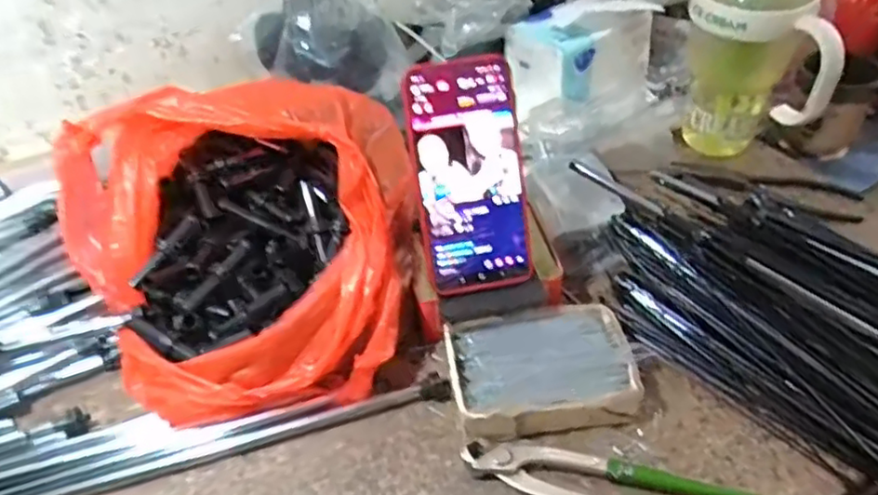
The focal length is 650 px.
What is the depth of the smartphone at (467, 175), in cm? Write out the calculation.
Edge pixels: (453, 59), (485, 289)
True span parallel to the image plane ≈ 16.7 cm
Apparent span = sqrt((485 - 453)^2 + (289 - 59)^2) = 232 px
Depth = focal length * true span / apparent span = 650 * 16.7 / 232 = 46.8 cm
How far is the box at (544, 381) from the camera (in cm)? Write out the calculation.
Edge pixels: (450, 384), (635, 358)
True span parallel to the image plane ≈ 13.5 cm
Apparent span = sqrt((635 - 450)^2 + (384 - 358)^2) = 187 px
Depth = focal length * true span / apparent span = 650 * 13.5 / 187 = 46.9 cm
